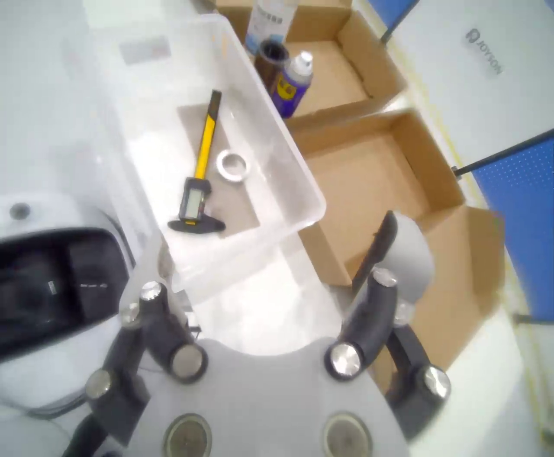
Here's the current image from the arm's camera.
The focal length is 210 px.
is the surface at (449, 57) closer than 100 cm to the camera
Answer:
Nope
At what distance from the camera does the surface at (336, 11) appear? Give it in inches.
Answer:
Maybe 15.9 in.
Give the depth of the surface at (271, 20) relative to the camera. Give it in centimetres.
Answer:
28.9 cm from the camera.
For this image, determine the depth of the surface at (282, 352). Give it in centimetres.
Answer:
I'd estimate 28.2 cm.
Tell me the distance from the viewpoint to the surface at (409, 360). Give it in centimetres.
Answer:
Roughly 6.9 cm from the viewpoint.
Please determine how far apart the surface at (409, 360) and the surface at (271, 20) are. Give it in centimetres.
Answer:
Somewhere around 40.7 cm.
